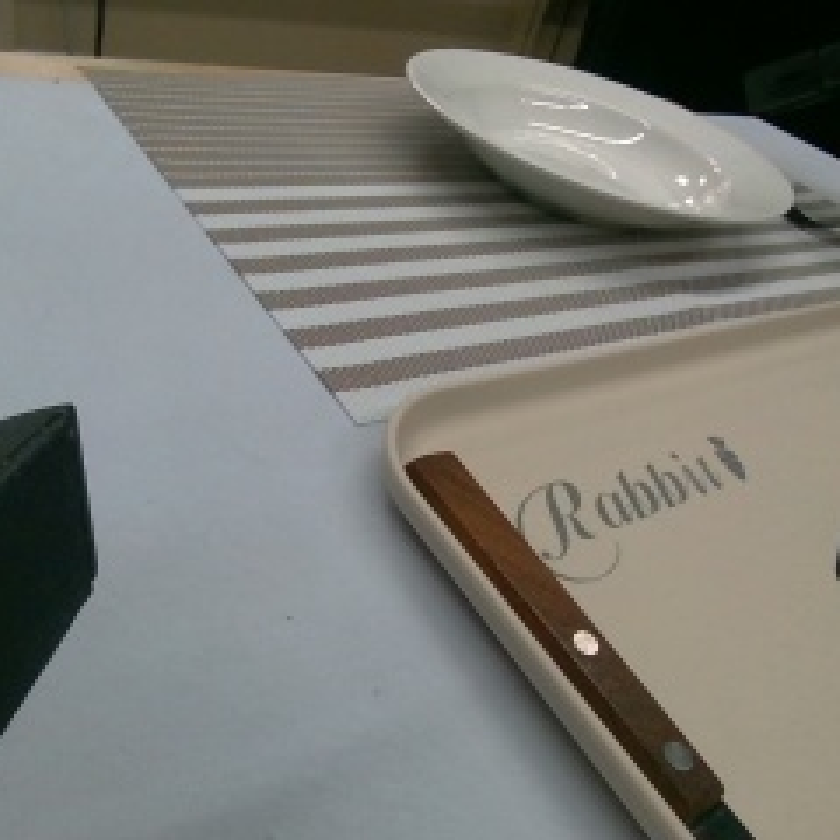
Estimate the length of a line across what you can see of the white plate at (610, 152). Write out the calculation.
Real size ≈ 18.9 cm
Edges: (417, 89), (786, 212)
Size in the image = sqrt((786 - 417)^2 + (212 - 89)^2) = 389 px
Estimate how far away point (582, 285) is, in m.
0.33
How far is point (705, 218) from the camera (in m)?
0.33
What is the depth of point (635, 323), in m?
0.32
